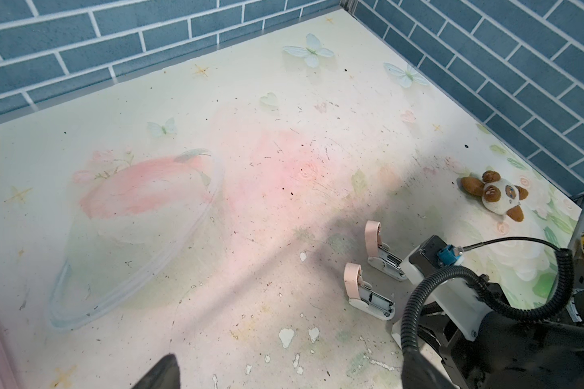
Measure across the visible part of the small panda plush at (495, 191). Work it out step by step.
Real size ≈ 5.7 cm
Opposite edges: (487, 207), (503, 179)
Size in pixels = √((503 − 487)² + (207 − 179)²) = 32 px
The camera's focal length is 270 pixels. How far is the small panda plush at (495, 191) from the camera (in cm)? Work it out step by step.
Distance = focal length × real size ÷ size in pixels = 270 × 5.7 ÷ 32 = 48.1 cm
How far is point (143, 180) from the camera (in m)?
0.383
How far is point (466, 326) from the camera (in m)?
0.255
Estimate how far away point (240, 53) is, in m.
0.549
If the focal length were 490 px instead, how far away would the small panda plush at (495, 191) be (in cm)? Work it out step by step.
Distance = focal length × real size ÷ size in pixels = 490 × 5.7 ÷ 32 = 87.3 cm
